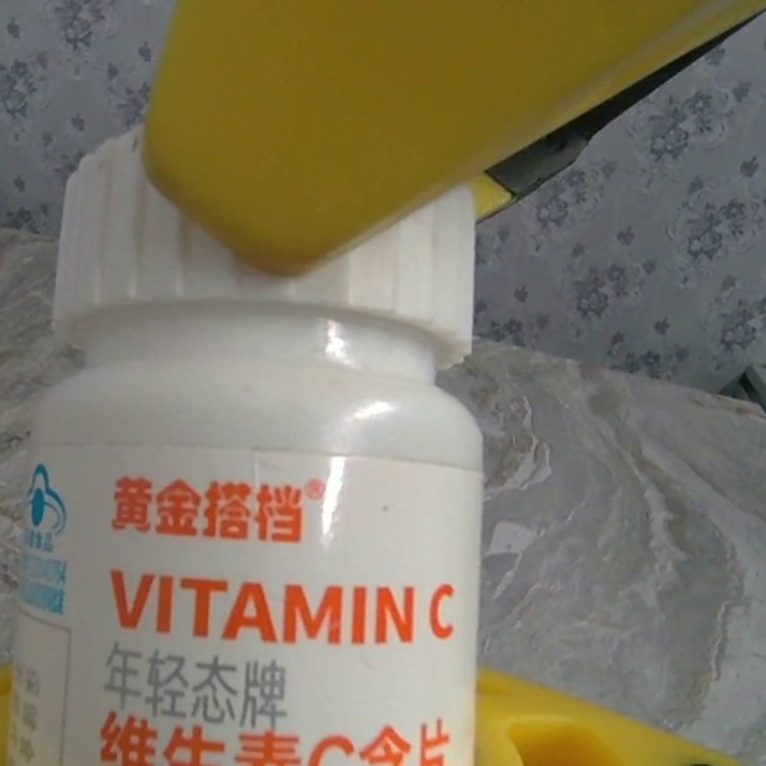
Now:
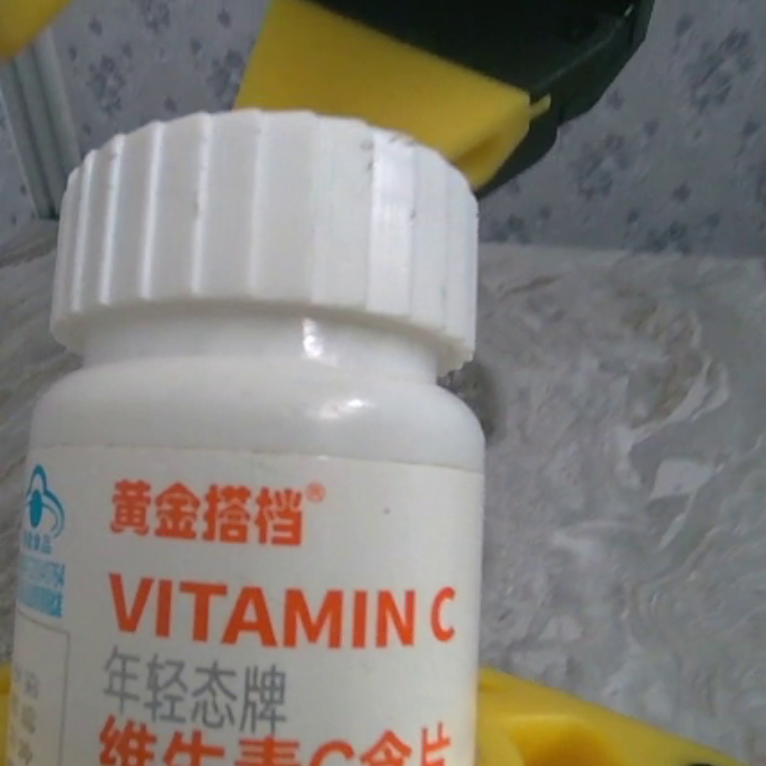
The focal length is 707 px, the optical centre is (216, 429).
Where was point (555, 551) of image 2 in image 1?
hidden
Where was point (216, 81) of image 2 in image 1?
[127, 109]
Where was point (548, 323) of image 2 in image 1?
hidden
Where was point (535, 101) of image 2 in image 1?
moved
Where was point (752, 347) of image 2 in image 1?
[569, 433]
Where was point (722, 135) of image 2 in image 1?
[556, 251]
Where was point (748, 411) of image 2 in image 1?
[565, 487]
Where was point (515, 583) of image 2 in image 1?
hidden
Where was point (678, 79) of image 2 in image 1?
[529, 198]
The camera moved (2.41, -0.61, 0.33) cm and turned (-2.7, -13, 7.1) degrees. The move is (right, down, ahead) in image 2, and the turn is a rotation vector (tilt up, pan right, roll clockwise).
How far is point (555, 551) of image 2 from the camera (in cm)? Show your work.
In image 1: hidden, so can't triangulate
Depth ≈ 30.0 cm
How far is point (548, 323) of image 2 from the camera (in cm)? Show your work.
In image 1: hidden, so can't triangulate
Depth ≈ 42.9 cm
